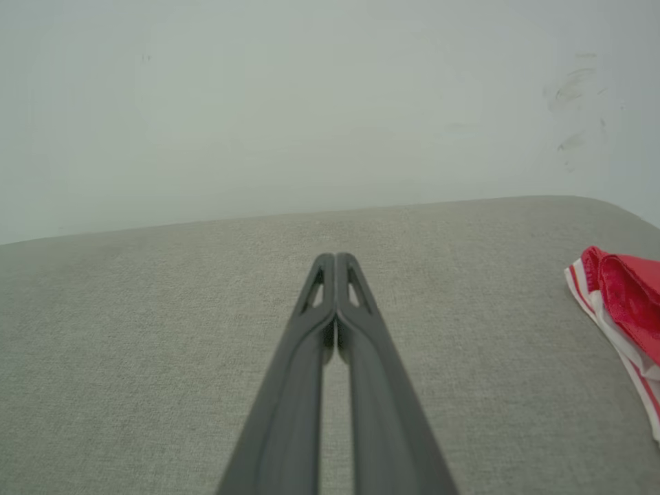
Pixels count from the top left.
<question>Give the depth of the point at (614, 375) relative to the camera. [m]</question>
<answer>Roughly 0.213 m</answer>
<question>I need to know: is the point at (596, 131) nearer the camera than the point at (0, 139) is? Write 1 for yes and 0 for no.</question>
<answer>1</answer>
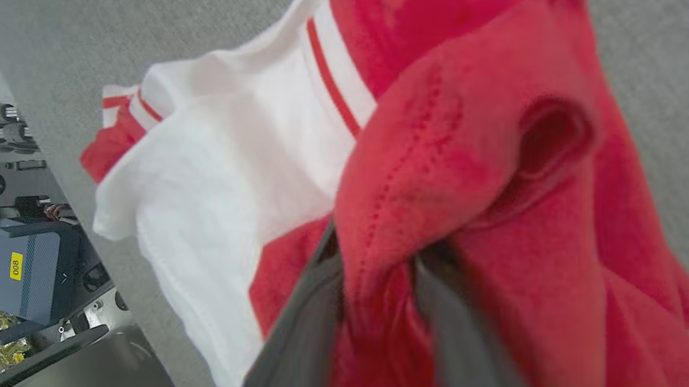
<question>Give the depth of the point at (46, 200) relative to the camera. [m]</question>
<answer>Roughly 0.404 m</answer>
<question>I need to know: is the point at (42, 33) nearer the camera than the point at (660, 20) is? Write 1 for yes and 0 for no.</question>
<answer>0</answer>
